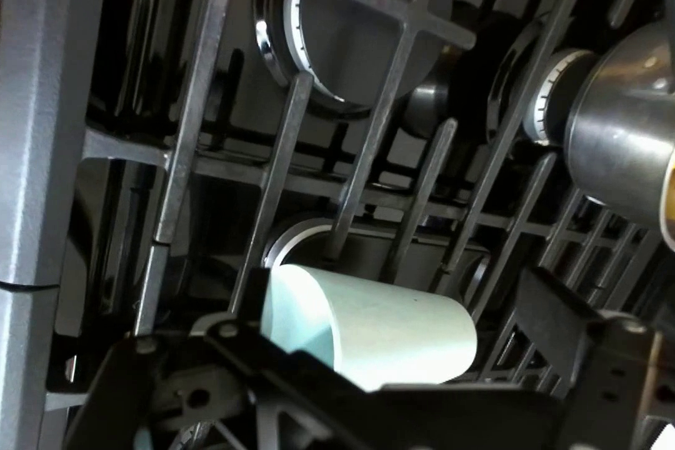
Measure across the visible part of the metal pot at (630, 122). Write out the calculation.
True size ≈ 12.0 cm
Edge pixels: (635, 32), (635, 220)
Size in the image = 220 − 32 = 188 px
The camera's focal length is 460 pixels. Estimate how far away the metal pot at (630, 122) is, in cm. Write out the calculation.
Depth = focal length × true size / size in the image = 460 × 12.0 / 188 = 29.4 cm
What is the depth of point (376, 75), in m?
0.269
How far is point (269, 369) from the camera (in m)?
0.093
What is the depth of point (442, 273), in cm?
34.8
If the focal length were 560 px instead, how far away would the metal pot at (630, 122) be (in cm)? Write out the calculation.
Depth = focal length × true size / size in the image = 560 × 12.0 / 188 = 35.7 cm
